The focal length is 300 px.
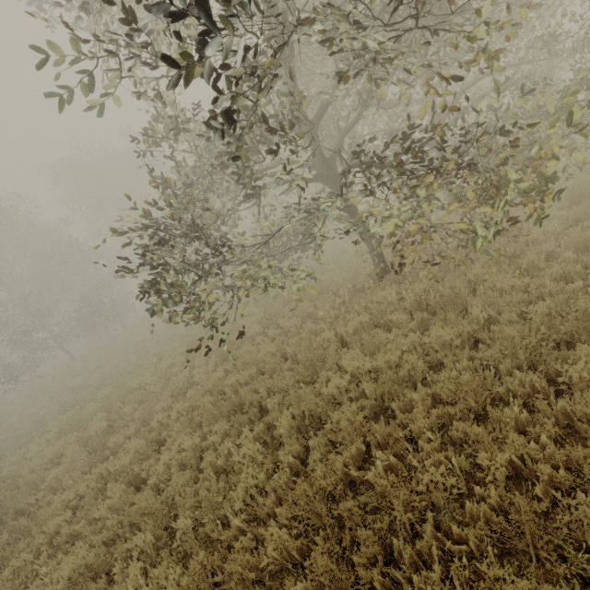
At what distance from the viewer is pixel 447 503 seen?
357 centimetres

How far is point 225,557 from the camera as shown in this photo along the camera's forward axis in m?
4.30

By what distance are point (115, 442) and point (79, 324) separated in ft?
72.4

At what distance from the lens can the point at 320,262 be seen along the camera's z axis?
6605mm

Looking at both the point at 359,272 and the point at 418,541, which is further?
the point at 359,272

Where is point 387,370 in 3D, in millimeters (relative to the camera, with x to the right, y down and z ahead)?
(1827, 1481, 5816)

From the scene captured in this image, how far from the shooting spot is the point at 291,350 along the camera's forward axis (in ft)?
28.2

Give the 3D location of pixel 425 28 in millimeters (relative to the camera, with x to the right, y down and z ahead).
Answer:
(1501, -3071, 3395)

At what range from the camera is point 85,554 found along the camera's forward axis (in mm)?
5285

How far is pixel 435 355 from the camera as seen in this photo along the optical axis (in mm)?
5707

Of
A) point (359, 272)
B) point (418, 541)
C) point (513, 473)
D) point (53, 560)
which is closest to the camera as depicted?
point (418, 541)

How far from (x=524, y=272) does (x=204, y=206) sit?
736cm

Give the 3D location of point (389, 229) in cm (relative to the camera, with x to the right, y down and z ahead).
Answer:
(154, -107, 480)

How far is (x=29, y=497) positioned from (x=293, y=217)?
1000 centimetres

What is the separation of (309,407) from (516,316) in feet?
13.7

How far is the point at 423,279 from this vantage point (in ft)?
25.5

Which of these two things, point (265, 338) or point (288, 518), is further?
point (265, 338)

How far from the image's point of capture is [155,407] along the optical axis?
356 inches

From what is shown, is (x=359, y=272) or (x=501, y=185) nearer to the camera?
(x=501, y=185)

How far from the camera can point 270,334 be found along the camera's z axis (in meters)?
10.2

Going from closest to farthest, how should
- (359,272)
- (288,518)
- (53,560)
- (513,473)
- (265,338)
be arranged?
(513,473), (288,518), (53,560), (265,338), (359,272)

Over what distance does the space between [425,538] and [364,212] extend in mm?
4824

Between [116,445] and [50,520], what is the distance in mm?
2566
